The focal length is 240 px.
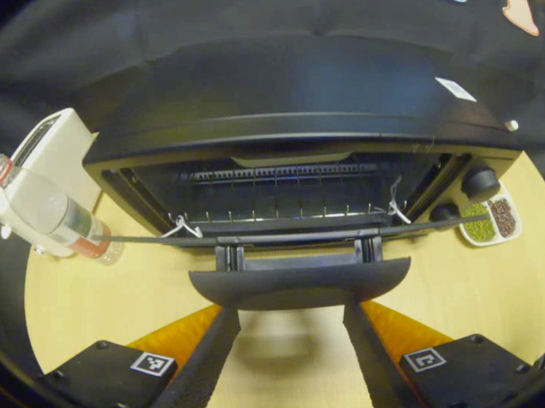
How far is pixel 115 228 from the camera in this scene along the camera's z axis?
28.6 centimetres

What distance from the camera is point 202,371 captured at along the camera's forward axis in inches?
2.93

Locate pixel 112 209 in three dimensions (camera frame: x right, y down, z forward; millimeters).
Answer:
(-241, 11, 302)

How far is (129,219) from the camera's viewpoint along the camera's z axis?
294mm

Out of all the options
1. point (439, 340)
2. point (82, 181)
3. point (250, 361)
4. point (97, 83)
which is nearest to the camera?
point (439, 340)

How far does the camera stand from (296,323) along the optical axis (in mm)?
212

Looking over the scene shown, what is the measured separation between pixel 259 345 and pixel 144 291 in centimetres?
14.9

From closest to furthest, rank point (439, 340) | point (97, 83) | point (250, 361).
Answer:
point (439, 340) < point (250, 361) < point (97, 83)

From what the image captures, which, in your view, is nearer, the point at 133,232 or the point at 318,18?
the point at 318,18

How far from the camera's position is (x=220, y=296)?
0.111 m

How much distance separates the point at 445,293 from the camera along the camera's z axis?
0.679 ft

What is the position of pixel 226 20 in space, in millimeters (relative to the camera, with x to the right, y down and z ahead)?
(-64, -264, 214)

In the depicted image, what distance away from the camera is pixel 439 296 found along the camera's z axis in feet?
0.677

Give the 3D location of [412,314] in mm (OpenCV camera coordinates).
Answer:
(149, 138, 201)

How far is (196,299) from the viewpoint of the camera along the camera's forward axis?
0.759 feet

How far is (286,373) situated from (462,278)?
24.0 cm

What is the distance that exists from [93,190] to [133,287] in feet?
0.539

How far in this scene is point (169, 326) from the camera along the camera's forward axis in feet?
0.350

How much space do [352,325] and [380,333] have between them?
0.094 feet

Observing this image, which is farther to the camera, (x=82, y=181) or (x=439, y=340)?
(x=82, y=181)

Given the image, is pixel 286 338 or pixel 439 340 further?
pixel 286 338

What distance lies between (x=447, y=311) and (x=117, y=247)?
0.416m

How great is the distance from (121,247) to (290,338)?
0.794 ft
